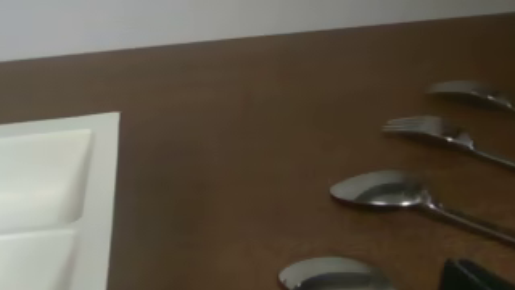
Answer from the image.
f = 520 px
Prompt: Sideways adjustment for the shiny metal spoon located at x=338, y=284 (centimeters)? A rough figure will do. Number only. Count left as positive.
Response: -9

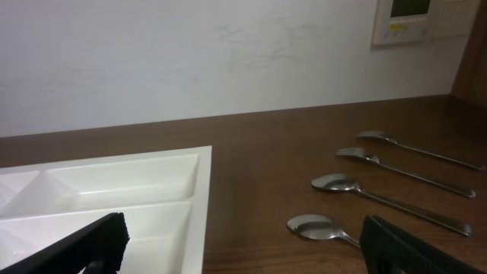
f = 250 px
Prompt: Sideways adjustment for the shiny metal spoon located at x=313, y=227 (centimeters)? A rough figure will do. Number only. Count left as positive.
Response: -9

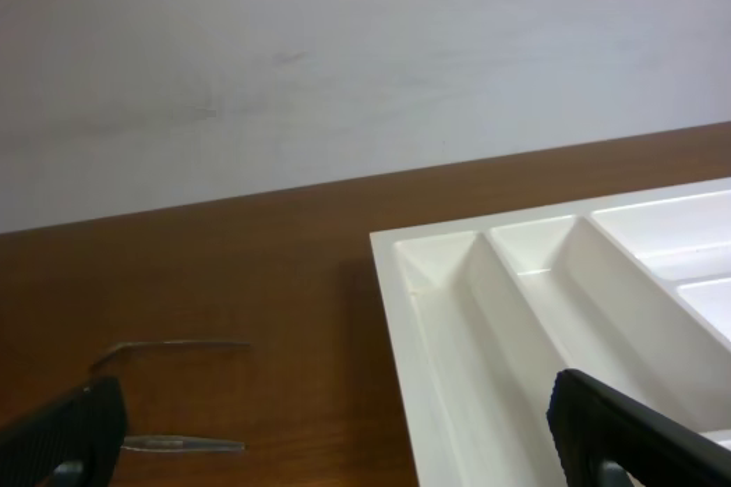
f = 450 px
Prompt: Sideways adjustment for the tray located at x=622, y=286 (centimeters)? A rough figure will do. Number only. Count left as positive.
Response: -21

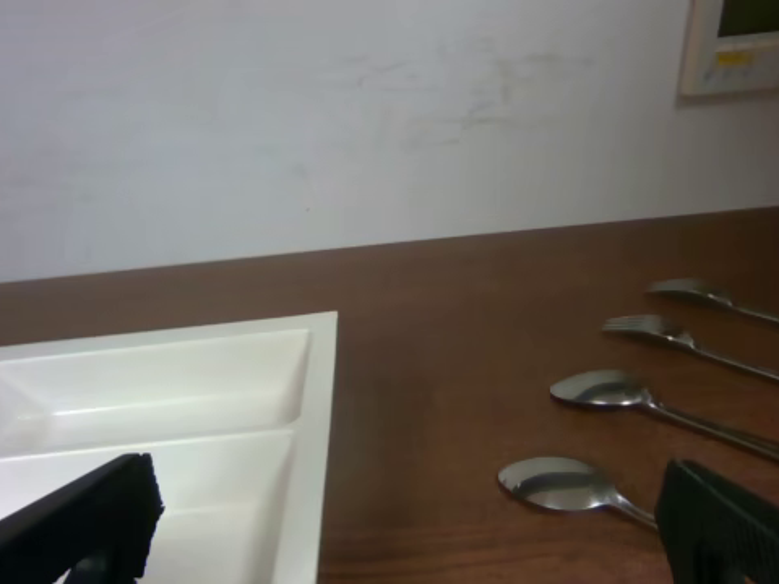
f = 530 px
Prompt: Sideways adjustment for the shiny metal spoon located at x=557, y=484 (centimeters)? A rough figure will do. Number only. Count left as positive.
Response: -9

